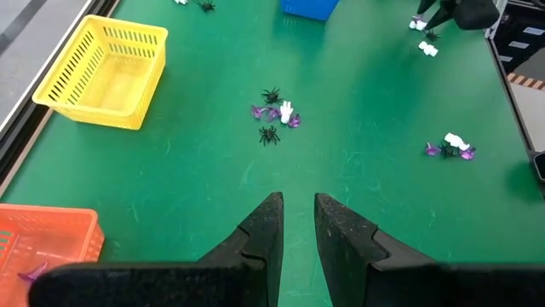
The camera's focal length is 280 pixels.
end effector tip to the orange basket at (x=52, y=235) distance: 0.322 m
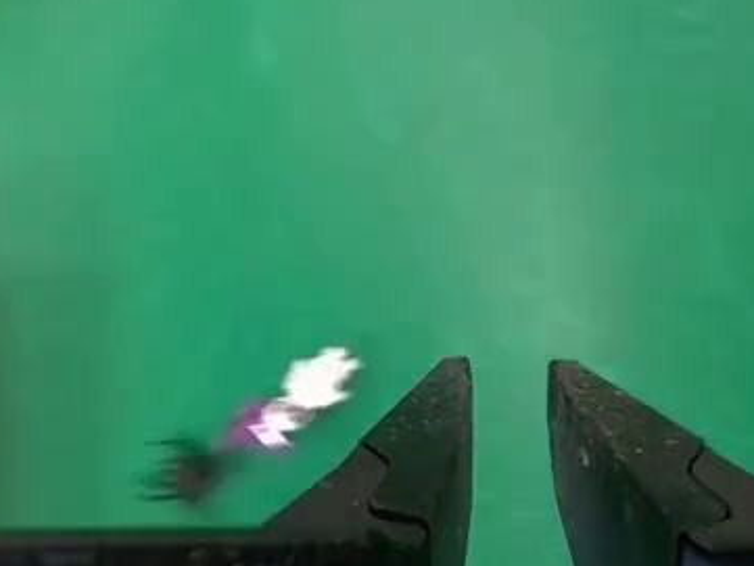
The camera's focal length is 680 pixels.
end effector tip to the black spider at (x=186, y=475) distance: 0.185 m
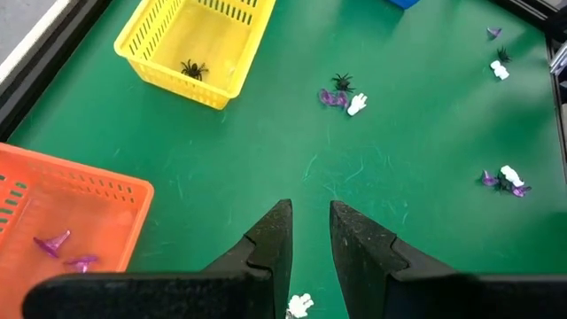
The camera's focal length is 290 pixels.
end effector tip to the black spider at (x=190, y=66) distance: 0.271 m
